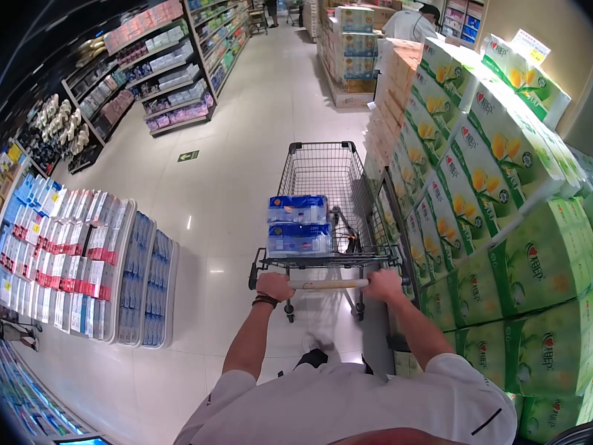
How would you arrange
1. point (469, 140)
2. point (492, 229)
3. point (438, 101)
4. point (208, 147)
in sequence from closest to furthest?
point (492, 229)
point (469, 140)
point (438, 101)
point (208, 147)

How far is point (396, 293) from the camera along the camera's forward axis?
577mm

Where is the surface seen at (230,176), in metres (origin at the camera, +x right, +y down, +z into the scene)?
(-0.674, -0.466, 2.220)

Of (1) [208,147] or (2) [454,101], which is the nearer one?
(2) [454,101]

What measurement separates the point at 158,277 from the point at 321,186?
1.347m

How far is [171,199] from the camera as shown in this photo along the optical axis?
2.084m

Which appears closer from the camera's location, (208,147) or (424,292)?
(424,292)

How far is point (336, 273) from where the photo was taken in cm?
160.5

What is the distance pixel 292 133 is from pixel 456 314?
7.739ft

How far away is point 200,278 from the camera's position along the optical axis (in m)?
1.702

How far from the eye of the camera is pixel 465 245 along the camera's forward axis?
56.8cm

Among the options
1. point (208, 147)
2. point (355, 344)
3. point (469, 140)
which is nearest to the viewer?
point (469, 140)

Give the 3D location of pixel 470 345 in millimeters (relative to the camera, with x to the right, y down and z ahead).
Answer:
(528, 370, 467)

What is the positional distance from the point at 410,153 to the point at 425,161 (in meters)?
0.139

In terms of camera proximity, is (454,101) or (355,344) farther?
(355,344)

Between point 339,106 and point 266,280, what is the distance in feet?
8.430

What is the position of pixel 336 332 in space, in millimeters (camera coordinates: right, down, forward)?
(269, 751, 1413)

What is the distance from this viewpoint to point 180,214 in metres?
2.000

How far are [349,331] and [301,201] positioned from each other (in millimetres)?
1079

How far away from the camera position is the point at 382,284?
60.9 cm

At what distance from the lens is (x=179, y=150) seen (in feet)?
8.001

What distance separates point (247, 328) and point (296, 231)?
1.153ft

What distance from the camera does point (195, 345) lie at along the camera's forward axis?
1.428 metres
